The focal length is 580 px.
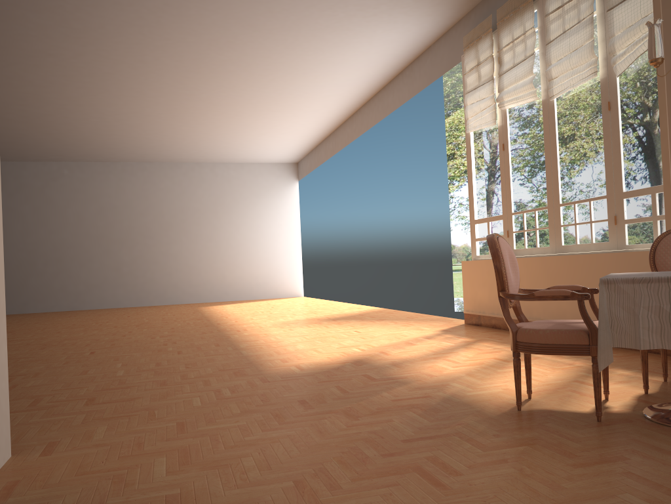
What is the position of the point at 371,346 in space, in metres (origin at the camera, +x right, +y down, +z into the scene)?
(0.36, 0.86, 5.68)

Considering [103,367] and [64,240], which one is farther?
[64,240]

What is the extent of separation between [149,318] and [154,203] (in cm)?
595

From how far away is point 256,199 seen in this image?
1702cm

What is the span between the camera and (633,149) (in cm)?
485

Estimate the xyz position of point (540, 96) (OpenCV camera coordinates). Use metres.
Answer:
(2.12, -1.67, 6.00)

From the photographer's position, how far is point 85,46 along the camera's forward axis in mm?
8023

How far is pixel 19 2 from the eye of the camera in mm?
6682

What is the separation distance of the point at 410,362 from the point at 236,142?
35.2ft

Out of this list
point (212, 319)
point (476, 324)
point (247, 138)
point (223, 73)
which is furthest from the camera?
point (247, 138)

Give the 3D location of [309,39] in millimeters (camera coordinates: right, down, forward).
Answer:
(-362, -3070, 8119)

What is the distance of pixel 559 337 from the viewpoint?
2.80 m

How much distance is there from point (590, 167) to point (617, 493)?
13.3ft

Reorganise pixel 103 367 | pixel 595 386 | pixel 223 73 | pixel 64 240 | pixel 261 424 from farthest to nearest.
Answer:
pixel 64 240 → pixel 223 73 → pixel 103 367 → pixel 261 424 → pixel 595 386

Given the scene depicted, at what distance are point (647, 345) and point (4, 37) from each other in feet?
27.2

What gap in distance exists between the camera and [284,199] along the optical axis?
679 inches

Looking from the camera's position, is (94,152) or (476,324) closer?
(476,324)

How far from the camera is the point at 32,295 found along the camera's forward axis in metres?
15.3

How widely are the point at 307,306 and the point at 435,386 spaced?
9090 mm

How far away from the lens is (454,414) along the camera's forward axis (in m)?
2.99

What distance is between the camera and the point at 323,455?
2.43 meters

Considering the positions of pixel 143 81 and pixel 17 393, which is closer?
pixel 17 393

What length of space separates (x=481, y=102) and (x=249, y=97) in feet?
16.7
